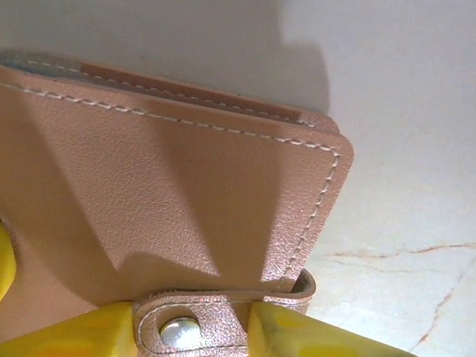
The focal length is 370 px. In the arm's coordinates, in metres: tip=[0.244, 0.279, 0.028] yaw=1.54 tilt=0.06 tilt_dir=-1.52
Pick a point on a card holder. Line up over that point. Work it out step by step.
Card holder: at (164, 190)
Where the gripper would land: (194, 321)
Gap right in the image ≈ -0.006 m
Gap up in the image ≈ 0.039 m
Image right, in the arm's axes = (cos(yaw), sin(yaw)) = (cos(1.54), sin(1.54)) = (0.031, 1.000)
Image up, in the arm's axes = (-sin(yaw), cos(yaw)) = (-1.000, 0.031)
Move = gap right * image right + gap up * image up = -0.006 * (0.031, 1.000) + 0.039 * (-1.000, 0.031) = (-0.039, -0.005) m
Goal = tip + move = (0.244, 0.279) + (-0.039, -0.005) = (0.205, 0.274) m
Distance to move = sqrt((-0.039)^2 + (-0.005)^2) = 0.039 m
Lined up to begin with (within 0.02 m)? 0.039 >= 0.02, so no
